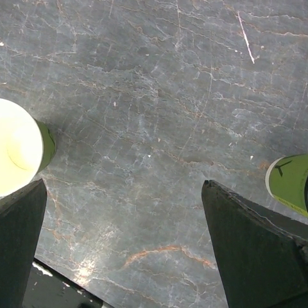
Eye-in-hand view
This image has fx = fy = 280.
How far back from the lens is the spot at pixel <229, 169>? 37.3 centimetres
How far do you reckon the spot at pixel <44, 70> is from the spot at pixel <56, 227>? 20.4 centimetres
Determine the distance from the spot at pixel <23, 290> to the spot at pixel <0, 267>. 3.0 centimetres
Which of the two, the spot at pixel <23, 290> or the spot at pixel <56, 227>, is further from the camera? the spot at pixel <56, 227>
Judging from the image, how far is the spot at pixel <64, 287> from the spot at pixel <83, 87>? 26.3 centimetres
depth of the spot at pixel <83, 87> 34.7 centimetres
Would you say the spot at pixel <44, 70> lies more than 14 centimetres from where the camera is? yep
